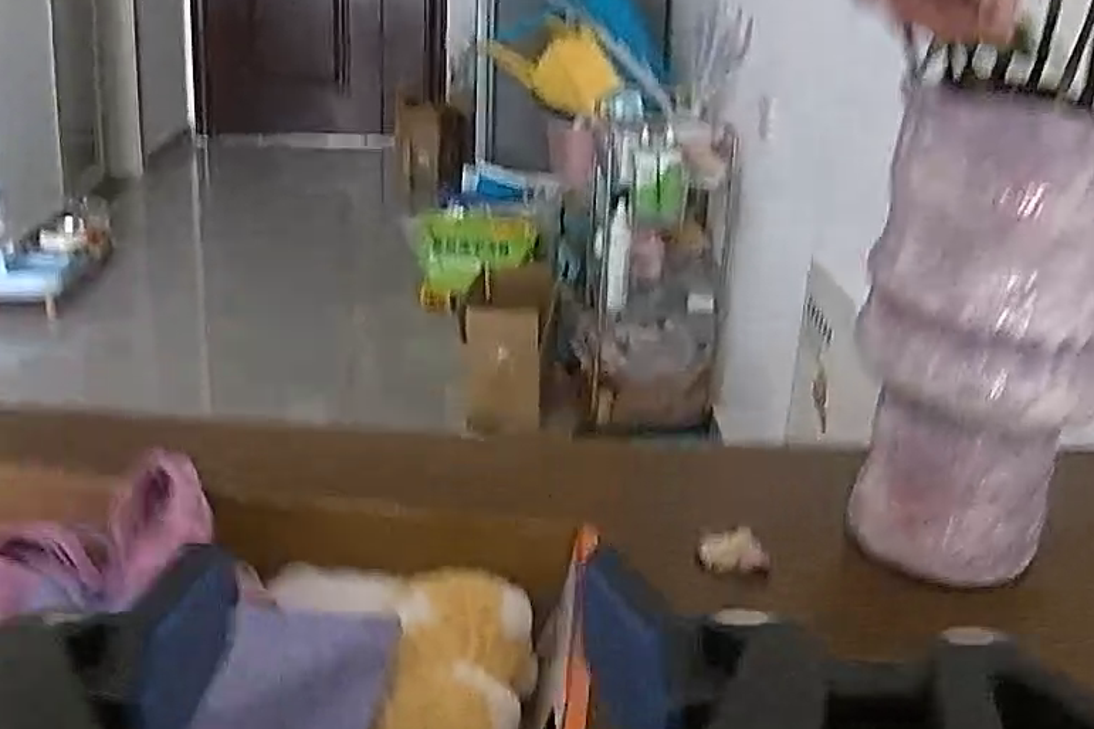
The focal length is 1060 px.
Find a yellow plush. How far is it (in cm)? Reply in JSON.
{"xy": [447, 725], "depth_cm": 33.4}
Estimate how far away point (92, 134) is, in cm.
396.6
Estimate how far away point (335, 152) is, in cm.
470.4
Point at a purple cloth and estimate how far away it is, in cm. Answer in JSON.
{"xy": [30, 566], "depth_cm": 38.1}
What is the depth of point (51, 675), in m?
0.087
